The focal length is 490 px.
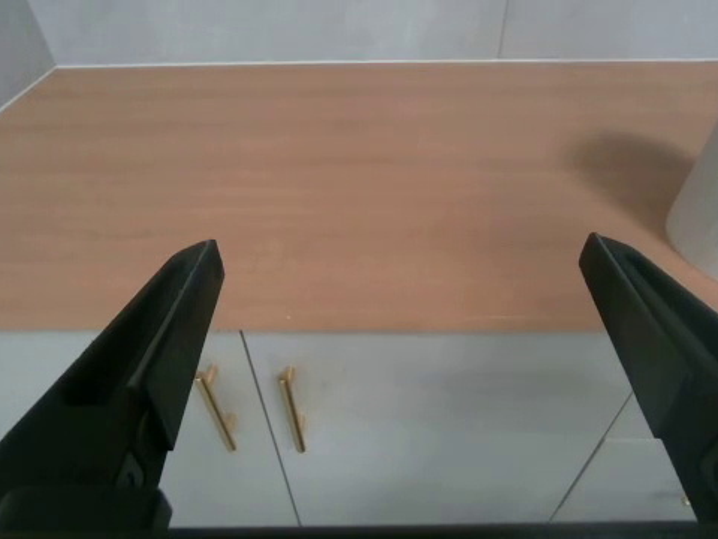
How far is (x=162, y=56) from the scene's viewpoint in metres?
0.87

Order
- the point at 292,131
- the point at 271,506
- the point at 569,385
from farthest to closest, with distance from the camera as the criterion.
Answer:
the point at 271,506 > the point at 292,131 > the point at 569,385

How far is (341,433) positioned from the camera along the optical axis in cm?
59.8

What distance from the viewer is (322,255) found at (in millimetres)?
472

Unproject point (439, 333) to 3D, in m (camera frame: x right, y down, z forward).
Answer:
(0.068, 0.054, 0.417)

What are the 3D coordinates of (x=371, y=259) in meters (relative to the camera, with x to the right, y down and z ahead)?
(0.012, -0.010, 0.465)

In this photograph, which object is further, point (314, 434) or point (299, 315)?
point (314, 434)

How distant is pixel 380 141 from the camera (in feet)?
2.11

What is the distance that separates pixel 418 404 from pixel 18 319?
15.55 inches

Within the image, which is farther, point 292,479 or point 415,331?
point 292,479

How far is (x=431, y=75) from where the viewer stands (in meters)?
0.81

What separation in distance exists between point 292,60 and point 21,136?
0.44m

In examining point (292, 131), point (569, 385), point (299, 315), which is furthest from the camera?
point (292, 131)

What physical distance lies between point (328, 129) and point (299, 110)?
7.8 centimetres

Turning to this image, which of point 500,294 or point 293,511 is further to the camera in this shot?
point 293,511

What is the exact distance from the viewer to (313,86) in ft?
2.58

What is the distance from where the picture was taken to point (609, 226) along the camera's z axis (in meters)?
0.50

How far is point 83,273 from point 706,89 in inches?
35.95

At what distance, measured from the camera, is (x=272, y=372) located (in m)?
0.49

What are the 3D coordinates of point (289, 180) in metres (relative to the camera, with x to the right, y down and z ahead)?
(-0.081, -0.104, 0.573)

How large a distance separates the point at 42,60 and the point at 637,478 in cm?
114.1

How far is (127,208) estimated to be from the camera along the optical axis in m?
0.54

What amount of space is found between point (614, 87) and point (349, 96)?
0.43 m
